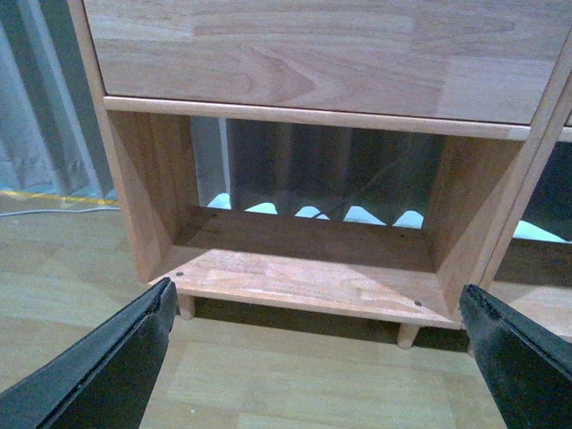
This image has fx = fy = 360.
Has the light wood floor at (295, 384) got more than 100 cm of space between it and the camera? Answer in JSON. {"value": false}
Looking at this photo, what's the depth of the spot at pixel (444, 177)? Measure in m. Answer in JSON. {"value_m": 0.670}
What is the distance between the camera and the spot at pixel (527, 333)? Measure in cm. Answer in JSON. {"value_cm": 7.8}
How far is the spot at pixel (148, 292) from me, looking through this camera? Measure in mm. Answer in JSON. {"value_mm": 90}
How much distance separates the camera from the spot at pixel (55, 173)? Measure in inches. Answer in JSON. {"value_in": 42.5}
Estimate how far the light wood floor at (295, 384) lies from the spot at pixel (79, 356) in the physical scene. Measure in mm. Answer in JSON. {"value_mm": 644}
